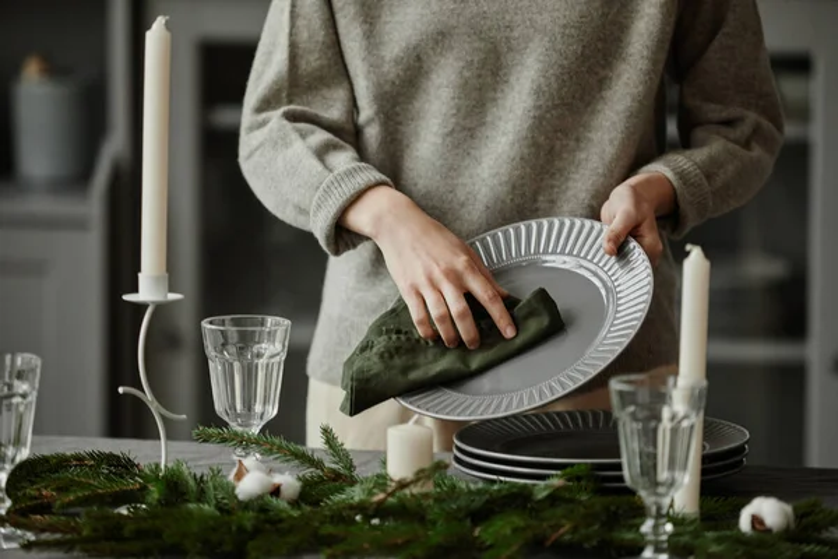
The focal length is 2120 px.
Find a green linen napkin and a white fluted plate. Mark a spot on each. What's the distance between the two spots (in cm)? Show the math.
Green linen napkin: at (436, 361), depth ≈ 214.5 cm
White fluted plate: at (580, 302), depth ≈ 217.7 cm
Difference across the image ≈ 15.9 cm
Depth difference = 217.7 - 214.5 = 3.2 cm
Total distance = √(difference across the image² + depth difference²) = √(15.9² + 3.2²) = 16.2 cm
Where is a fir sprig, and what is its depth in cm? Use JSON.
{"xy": [263, 446], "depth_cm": 203.2}
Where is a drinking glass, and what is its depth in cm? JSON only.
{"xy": [246, 368], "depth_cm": 199.6}
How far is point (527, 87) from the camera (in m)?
2.43
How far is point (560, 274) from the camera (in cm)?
222.5
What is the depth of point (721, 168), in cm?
242.9
